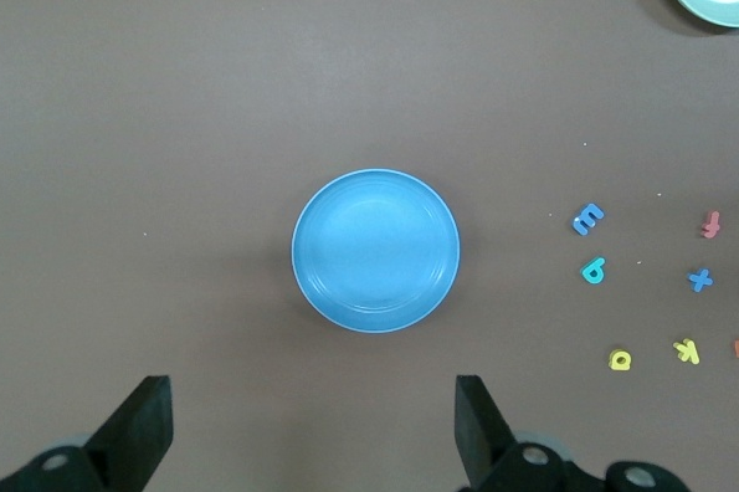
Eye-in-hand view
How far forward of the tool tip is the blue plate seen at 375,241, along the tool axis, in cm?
42 cm
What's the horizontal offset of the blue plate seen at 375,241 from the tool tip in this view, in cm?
5 cm to the right
